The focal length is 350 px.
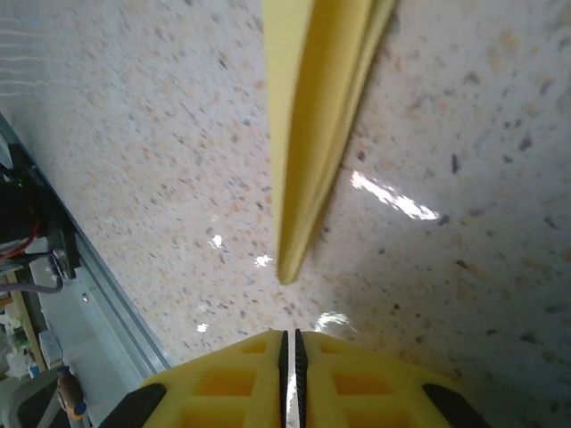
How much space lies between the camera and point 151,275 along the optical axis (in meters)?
0.20

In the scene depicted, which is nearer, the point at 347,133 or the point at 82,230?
the point at 347,133

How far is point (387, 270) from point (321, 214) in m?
0.02

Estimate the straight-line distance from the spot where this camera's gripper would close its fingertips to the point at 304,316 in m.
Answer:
0.01

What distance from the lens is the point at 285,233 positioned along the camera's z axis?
0.289 ft

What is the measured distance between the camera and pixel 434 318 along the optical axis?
2.93 inches

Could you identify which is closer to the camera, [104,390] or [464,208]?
[464,208]

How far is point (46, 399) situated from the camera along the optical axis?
1456 millimetres

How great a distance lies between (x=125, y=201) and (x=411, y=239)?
0.17m

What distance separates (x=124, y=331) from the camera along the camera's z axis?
0.28 m

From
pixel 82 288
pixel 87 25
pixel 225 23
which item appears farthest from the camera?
pixel 82 288

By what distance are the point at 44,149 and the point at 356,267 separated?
0.35 metres

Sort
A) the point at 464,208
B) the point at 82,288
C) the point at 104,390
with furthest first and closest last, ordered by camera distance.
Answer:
the point at 104,390, the point at 82,288, the point at 464,208

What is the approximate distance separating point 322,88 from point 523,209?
0.04 m

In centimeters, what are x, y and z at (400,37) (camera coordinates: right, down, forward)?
(2.1, -3.3, 6.4)

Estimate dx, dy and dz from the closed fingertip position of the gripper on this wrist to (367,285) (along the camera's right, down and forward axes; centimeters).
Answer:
(1.8, -1.8, -0.7)

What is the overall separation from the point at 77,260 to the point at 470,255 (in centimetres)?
36.3

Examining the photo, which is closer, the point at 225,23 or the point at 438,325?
the point at 438,325

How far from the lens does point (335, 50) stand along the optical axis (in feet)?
0.23

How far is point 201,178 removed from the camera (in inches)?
5.08

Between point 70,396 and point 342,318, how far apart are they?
719 mm

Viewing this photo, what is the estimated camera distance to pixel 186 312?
174 millimetres

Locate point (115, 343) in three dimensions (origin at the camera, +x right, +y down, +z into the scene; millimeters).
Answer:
(-156, 115, 316)

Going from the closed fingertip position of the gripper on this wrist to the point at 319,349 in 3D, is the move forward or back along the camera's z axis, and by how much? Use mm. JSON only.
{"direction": "back", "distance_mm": 17}

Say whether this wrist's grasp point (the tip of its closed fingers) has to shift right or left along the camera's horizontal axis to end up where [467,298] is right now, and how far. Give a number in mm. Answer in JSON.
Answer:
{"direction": "right", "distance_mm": 34}

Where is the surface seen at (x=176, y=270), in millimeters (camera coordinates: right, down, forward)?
(-54, 26, 170)

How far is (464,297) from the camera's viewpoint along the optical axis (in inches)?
2.69
